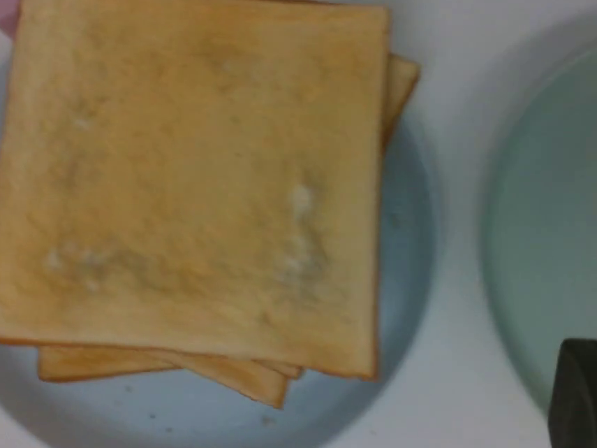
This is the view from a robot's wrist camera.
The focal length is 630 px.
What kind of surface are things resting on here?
A plain white surface
30cm — is the point at column 110, row 281 closer than that to the camera?
yes
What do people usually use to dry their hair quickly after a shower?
A hair dryer
Would you say the point at column 347, row 128 or the point at column 390, row 369 is farther from the camera? Answer in a sentence.
Of the point at column 347, row 128 and the point at column 390, row 369, the more remote from the camera is the point at column 390, row 369.
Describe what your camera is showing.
A stack of flat, square, golden-brown slices that look like toast sits on a bluish-grey plate, with part of a pale green round dish to the right and a dark object at the lower right edge.
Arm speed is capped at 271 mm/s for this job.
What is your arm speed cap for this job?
271 mm/s
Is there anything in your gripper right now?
Nothing that can be seen
